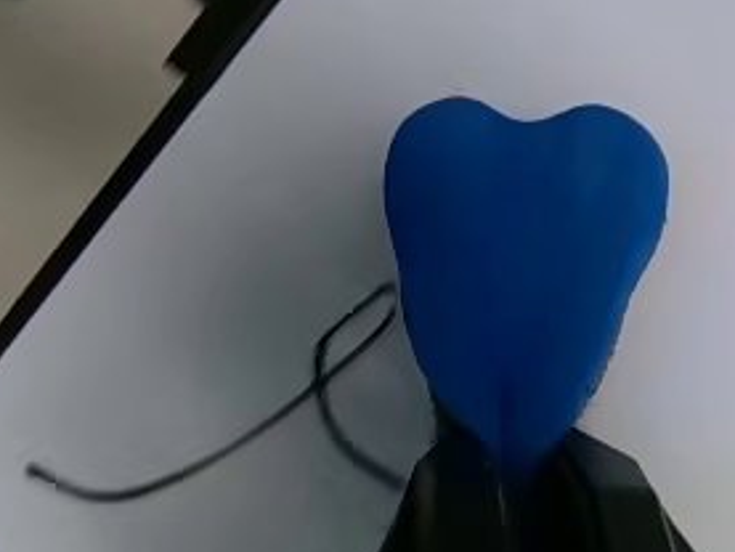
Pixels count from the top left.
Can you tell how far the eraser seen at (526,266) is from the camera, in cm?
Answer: 11.8 centimetres
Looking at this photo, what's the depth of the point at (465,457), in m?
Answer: 0.113 metres
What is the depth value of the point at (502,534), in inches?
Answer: 3.9 inches
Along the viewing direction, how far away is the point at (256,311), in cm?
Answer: 18.0 centimetres
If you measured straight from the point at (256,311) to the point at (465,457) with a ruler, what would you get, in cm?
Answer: 7.5 centimetres
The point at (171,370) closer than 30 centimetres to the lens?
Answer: yes
